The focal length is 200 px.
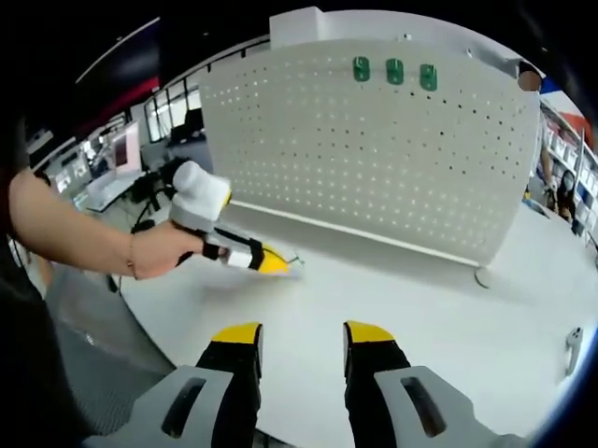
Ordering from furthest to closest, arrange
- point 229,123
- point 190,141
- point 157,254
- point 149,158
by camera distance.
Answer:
point 149,158 → point 190,141 → point 229,123 → point 157,254

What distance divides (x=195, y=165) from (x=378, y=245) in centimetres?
34.0

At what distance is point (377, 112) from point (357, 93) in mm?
43

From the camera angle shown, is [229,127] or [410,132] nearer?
[410,132]

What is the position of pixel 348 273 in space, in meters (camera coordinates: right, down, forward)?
(0.078, 0.071, 0.321)

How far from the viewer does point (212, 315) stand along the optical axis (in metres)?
0.262

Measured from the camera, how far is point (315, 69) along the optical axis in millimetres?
245

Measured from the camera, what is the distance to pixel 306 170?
0.374m

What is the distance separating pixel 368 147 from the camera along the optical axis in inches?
11.49

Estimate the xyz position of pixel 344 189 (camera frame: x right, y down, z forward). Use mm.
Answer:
(78, -79, 359)

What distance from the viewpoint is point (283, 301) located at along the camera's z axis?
28.6 centimetres

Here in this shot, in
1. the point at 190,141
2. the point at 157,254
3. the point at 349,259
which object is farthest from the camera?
the point at 190,141

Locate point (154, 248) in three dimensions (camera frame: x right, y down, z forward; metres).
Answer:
(-0.167, 0.020, 0.178)

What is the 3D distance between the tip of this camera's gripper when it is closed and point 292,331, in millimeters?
143

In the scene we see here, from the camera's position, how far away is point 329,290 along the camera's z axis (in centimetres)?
29.6

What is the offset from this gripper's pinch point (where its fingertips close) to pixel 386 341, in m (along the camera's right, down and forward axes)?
(0.027, -0.005, -0.053)

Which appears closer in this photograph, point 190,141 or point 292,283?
point 292,283

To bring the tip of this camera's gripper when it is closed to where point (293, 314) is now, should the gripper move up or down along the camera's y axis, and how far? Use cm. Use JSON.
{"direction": "down", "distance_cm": 6.3}

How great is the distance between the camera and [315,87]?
0.872 ft

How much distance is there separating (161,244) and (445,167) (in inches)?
16.12

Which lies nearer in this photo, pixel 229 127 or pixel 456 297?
pixel 456 297

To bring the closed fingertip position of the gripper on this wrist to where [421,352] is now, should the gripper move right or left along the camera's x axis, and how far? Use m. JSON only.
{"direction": "right", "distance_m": 0.150}

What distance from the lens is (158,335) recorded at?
22.1 centimetres

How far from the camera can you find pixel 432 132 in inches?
8.83

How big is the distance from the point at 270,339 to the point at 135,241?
0.689ft

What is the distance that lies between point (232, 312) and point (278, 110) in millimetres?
359

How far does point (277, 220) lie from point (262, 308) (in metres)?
0.229
